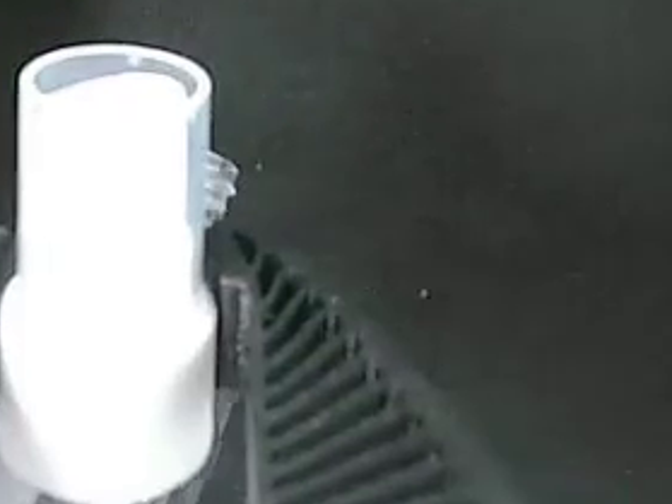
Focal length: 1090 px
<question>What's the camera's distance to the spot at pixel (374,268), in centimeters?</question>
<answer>21 centimeters</answer>
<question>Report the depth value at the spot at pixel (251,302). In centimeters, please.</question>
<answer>12 centimeters</answer>
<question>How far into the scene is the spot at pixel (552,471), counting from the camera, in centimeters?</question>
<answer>21 centimeters</answer>
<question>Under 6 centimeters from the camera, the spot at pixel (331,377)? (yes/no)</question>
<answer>No</answer>
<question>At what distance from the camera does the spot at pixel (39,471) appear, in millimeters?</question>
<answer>122 millimeters</answer>
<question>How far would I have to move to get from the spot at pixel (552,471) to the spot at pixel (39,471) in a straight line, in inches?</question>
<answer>4 inches</answer>
